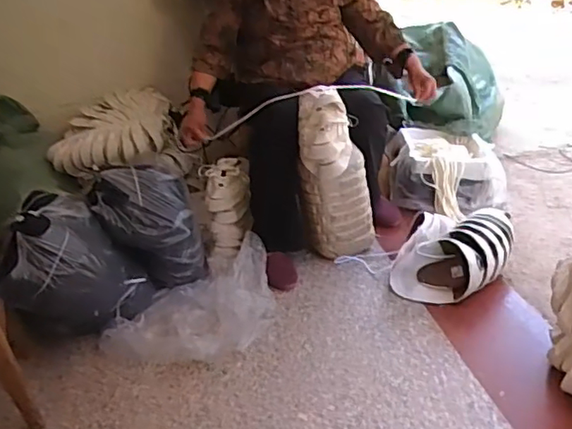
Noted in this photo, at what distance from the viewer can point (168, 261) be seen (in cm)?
144.4

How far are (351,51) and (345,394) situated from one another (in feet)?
3.50

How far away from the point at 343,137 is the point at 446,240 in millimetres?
362

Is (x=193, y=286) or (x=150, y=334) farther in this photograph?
(x=193, y=286)

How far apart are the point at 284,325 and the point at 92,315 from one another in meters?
0.45

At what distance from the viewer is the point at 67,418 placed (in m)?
1.14

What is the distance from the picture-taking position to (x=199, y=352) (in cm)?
122.0

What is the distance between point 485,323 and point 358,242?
41.0 cm

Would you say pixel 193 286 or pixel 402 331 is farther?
pixel 193 286

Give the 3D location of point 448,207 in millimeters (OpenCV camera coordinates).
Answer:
(490, -20, 1696)

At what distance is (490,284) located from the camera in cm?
134.7

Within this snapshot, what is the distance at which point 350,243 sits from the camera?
1.55 metres

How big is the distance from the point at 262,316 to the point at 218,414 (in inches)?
11.12

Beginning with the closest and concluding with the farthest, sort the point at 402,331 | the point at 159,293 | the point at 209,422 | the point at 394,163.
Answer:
the point at 209,422 < the point at 402,331 < the point at 159,293 < the point at 394,163

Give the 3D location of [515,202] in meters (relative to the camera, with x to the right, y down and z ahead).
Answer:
(0.723, -0.039, 1.773)

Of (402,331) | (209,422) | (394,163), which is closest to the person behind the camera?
(209,422)

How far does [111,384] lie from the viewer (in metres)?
1.22

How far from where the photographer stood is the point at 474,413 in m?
1.04

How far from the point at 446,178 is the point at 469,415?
0.81 metres

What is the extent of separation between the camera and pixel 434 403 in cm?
108.1

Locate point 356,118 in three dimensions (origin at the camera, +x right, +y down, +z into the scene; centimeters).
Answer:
(18.5, -25.3, 148.0)

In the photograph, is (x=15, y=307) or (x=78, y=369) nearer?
(x=15, y=307)

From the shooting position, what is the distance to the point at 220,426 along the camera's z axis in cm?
109.7
